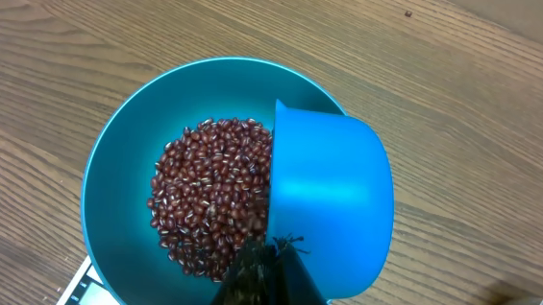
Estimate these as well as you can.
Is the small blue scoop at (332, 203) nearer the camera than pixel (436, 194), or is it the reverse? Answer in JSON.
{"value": "small blue scoop at (332, 203)"}

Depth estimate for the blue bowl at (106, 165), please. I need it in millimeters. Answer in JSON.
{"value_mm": 187}

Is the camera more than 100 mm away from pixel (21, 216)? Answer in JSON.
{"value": true}

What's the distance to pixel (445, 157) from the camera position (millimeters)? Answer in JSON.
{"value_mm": 307}

